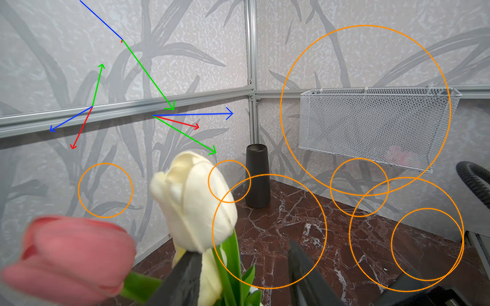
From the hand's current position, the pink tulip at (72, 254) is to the left.
